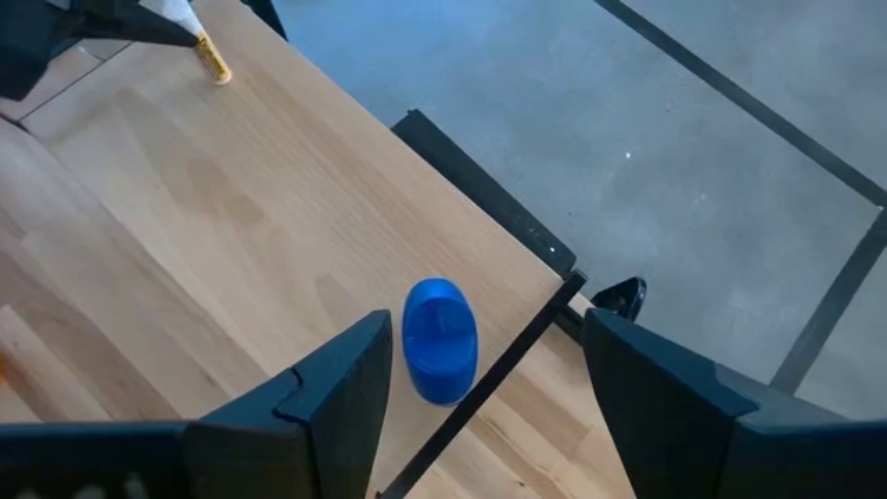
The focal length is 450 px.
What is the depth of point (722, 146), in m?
1.578
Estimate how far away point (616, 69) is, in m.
1.632
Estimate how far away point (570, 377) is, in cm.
47.9
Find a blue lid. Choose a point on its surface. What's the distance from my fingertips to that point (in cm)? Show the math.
Where the fingertips would meet: pixel (495, 327), depth ≈ 10.9 cm
Blue lid: pixel (442, 340), depth ≈ 23.6 cm
Ahead = object depth - fingertip depth = 23.6 - 10.9 = 12.7 cm
Right of the fingertips ≈ -1.5 cm
Down from the fingertips ≈ 2.8 cm
Total distance = sqrt(ahead^2 + right^2 + down^2) = sqrt(12.7^2 + (-1.5)^2 + 2.8^2) = 13.1 cm
